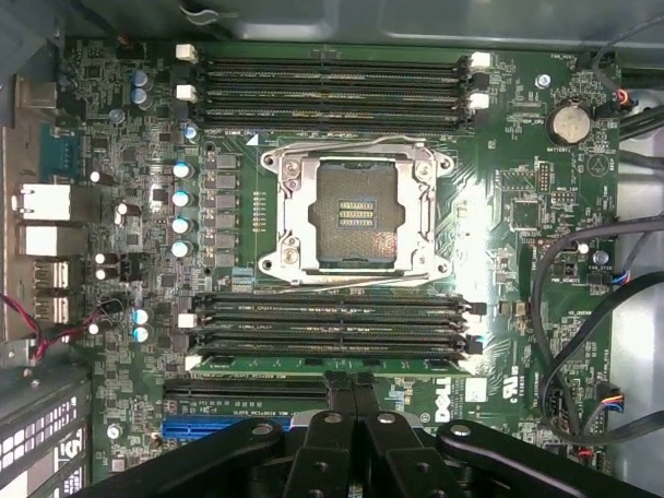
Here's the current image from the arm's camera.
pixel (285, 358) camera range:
9.1in
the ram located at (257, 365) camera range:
8.9in
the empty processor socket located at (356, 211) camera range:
9.1in
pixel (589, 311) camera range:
9.2in
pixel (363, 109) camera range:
9.0in
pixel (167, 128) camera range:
9.1in
